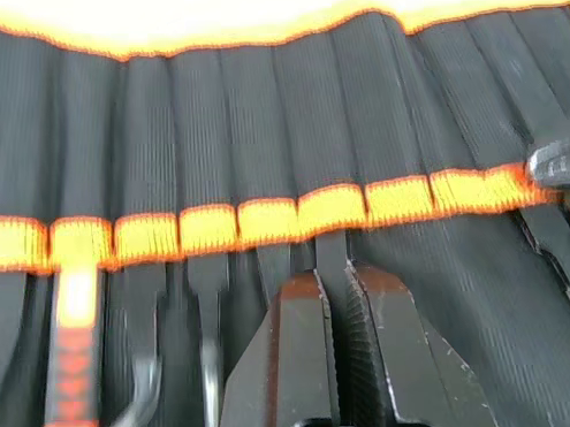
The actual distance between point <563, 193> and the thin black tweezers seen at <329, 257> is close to 6.2cm.
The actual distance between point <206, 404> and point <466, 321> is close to 5.8cm.
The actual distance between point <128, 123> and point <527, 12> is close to 12.4cm.
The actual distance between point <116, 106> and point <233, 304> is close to 6.5cm.
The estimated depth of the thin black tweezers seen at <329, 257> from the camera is 10.1cm.
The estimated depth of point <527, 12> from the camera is 14.0cm.
